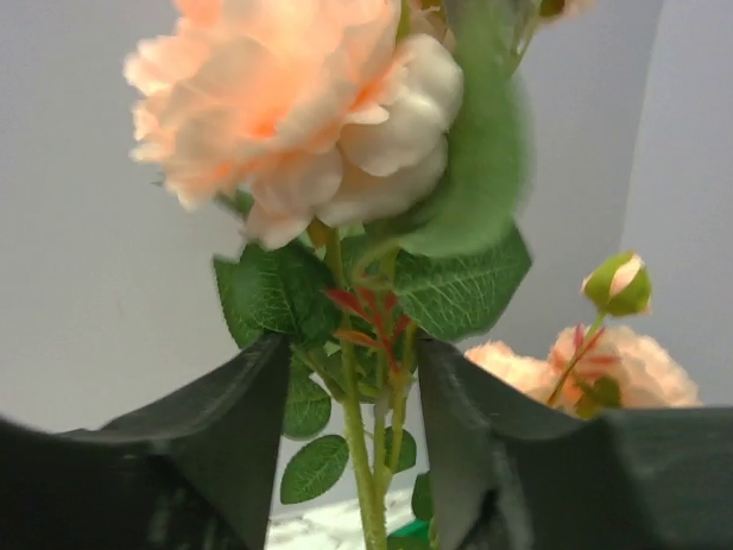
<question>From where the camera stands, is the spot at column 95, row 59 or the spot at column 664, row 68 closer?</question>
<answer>spot at column 95, row 59</answer>
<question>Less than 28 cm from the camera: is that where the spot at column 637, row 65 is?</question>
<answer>No</answer>
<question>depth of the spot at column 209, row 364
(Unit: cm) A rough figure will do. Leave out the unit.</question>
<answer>50</answer>
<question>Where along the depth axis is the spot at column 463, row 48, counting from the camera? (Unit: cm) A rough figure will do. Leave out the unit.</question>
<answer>12</answer>
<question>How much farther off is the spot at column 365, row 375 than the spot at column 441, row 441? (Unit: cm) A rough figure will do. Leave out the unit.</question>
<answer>7</answer>
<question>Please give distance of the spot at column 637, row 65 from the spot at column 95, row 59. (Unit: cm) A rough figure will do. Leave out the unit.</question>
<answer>48</answer>
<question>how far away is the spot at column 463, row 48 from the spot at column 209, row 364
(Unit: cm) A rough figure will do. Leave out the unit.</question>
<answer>46</answer>
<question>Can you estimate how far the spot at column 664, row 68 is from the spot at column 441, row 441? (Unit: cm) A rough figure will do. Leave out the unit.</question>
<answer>48</answer>
